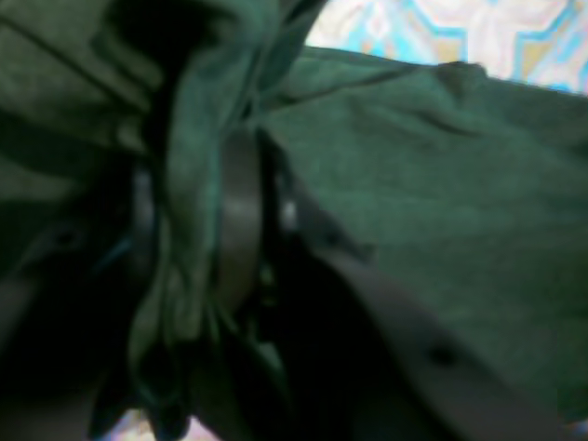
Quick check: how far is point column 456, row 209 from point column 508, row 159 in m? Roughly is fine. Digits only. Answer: 0.03
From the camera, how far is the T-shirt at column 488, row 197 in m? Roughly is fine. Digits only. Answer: 0.24
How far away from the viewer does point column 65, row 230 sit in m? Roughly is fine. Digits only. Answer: 0.09
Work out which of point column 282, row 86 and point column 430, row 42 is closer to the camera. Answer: point column 282, row 86
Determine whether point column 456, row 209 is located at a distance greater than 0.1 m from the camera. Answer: Yes
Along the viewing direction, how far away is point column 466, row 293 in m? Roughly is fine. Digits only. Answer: 0.24
